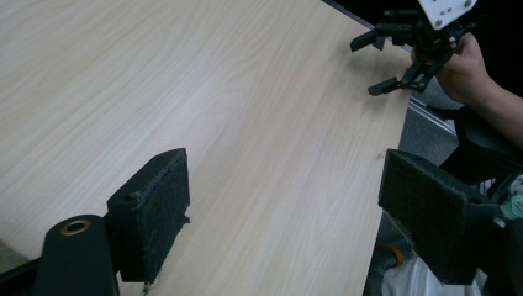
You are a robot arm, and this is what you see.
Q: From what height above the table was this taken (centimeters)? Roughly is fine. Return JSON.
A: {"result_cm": 29}
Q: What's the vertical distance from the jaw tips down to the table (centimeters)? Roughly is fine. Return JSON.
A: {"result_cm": 19}
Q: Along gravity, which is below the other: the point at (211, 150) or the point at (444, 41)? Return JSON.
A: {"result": "point at (211, 150)"}
